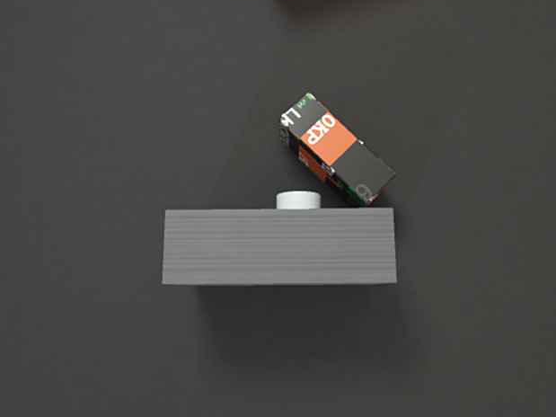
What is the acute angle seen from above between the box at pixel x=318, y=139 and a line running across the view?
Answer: 46 deg
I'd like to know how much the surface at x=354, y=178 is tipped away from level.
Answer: 0 deg
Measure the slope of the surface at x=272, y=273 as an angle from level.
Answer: 0 deg
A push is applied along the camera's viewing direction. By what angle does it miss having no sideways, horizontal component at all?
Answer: 10 deg
